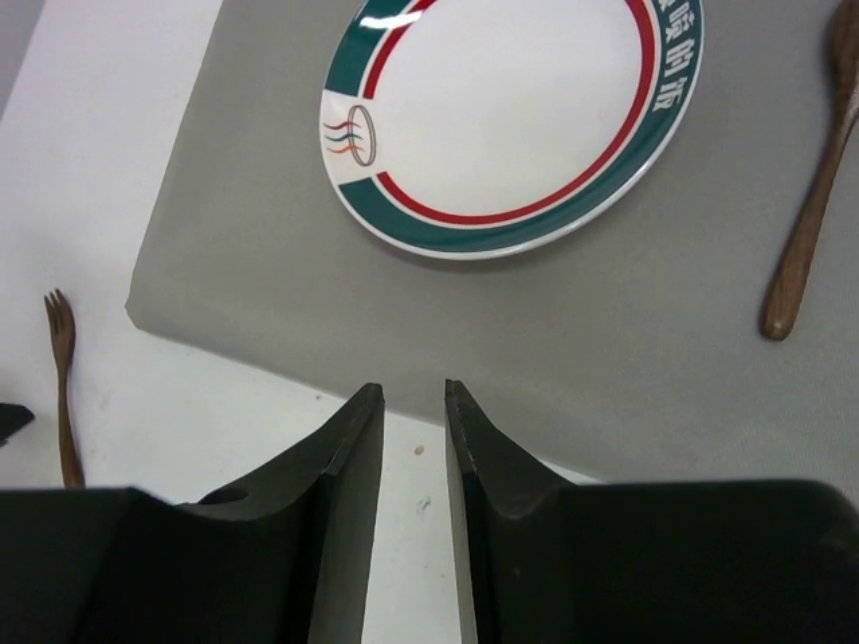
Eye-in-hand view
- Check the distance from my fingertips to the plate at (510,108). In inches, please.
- 7.6 inches
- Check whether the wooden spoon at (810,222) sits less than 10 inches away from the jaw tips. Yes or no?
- yes
